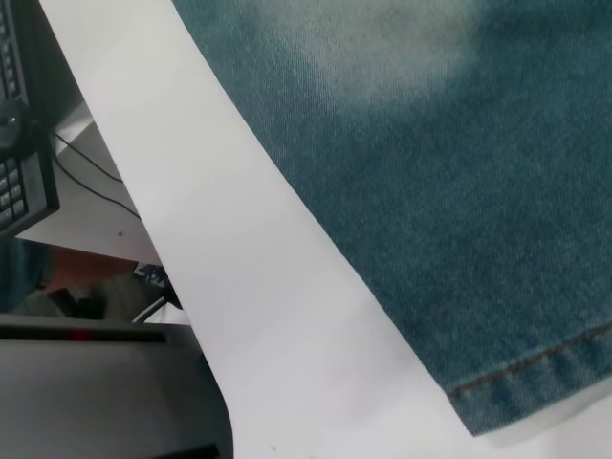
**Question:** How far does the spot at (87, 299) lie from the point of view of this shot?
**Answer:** The camera is separated from the spot at (87, 299) by 1343 mm.

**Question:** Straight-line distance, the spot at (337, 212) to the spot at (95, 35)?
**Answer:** Going straight from the spot at (337, 212) to the spot at (95, 35) covers 200 mm.

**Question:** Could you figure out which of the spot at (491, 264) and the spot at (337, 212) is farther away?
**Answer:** Seen from the camera, of the spot at (491, 264) and the spot at (337, 212) the further one is the spot at (337, 212).

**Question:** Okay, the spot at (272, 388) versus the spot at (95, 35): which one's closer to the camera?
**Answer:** Comparing the spot at (272, 388) with the spot at (95, 35), the nearer to the camera is the spot at (272, 388).

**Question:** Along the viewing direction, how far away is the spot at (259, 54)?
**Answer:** Seen from the camera, the spot at (259, 54) lies at a depth of 277 mm.

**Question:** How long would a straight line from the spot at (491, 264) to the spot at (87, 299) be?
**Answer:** The distance separating the spot at (491, 264) and the spot at (87, 299) is roughly 1281 mm.

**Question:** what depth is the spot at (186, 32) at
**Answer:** The spot at (186, 32) appears at a camera distance of 312 mm.

